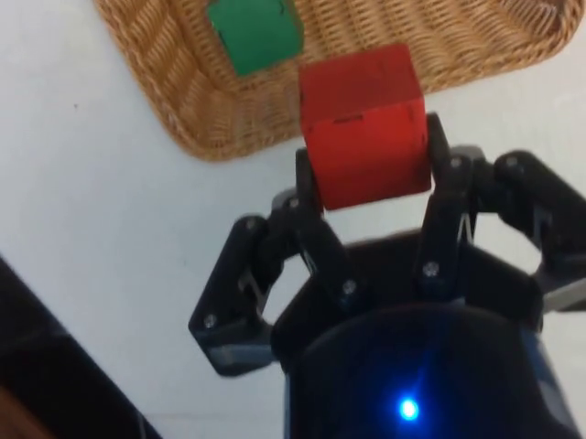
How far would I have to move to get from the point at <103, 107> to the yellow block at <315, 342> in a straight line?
I can't spot any yellow block.
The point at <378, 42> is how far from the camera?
0.431 m
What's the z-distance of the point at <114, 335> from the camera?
0.657 m
